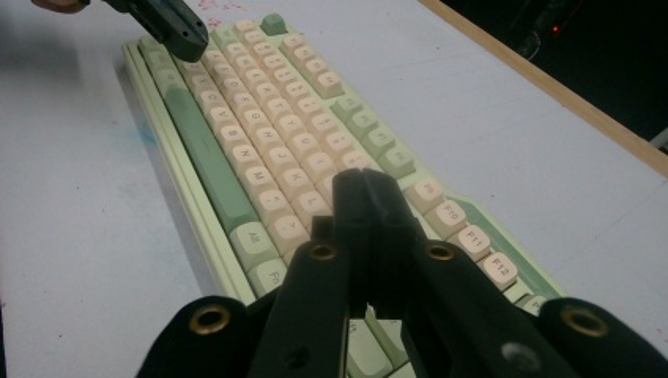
* **true width of the green spacebar at column 226, row 192:** 1.7 centimetres.
* **the green spacebar at column 226, row 192 depth (from camera):** 18.4 centimetres.
* **spatial distance the keyboard at column 263, row 122 to the green spacebar at column 226, row 192:** 6.1 centimetres.
